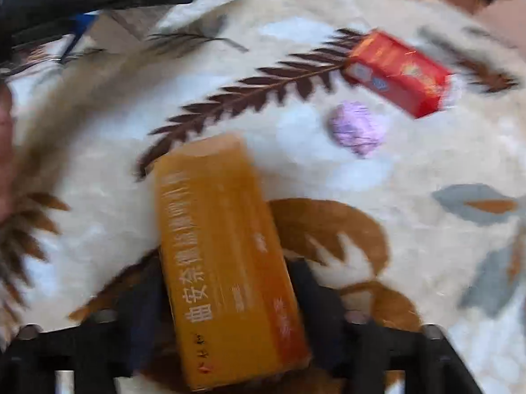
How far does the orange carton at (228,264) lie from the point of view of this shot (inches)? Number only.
4.0

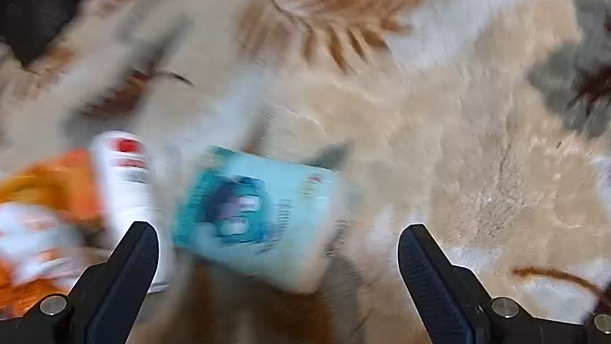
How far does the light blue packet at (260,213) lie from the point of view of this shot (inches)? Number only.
6.2

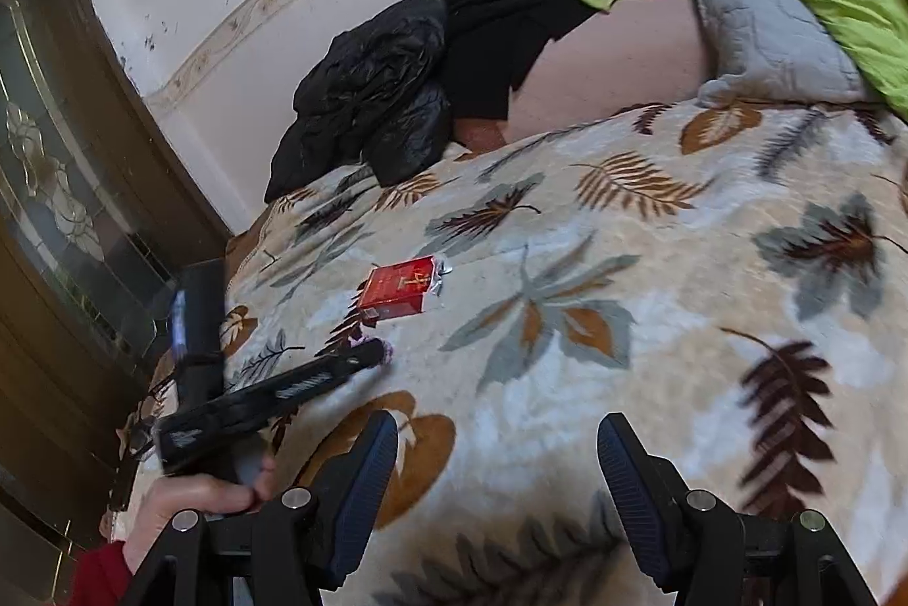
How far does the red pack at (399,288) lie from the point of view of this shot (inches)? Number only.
14.8

